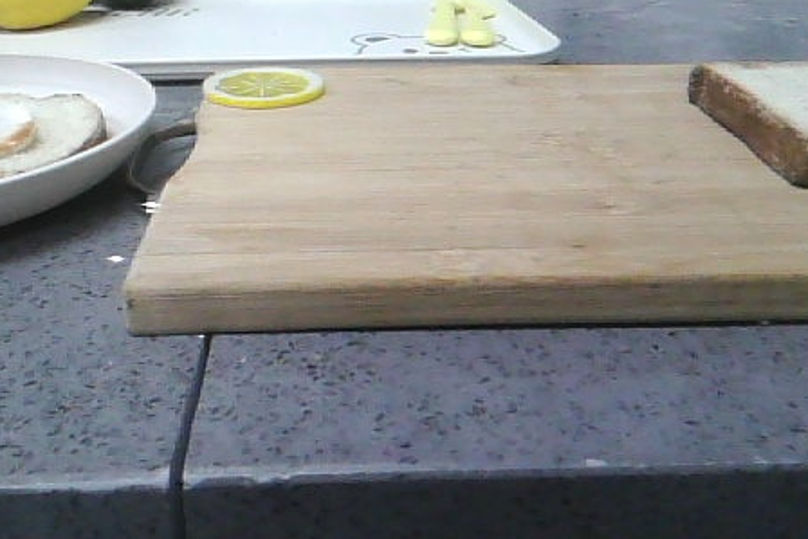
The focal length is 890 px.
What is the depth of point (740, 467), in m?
0.210
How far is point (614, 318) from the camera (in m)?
0.261
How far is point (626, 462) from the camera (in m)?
0.210
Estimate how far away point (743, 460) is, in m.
0.210
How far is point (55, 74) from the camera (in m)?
0.438
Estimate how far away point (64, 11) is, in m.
0.605
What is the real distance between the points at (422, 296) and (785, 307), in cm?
10.8
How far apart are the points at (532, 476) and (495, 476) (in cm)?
0.9
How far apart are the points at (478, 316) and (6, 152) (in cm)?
19.7
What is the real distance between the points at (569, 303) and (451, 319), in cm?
3.4
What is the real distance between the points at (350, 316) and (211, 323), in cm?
4.0
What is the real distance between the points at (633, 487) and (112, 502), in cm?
12.2
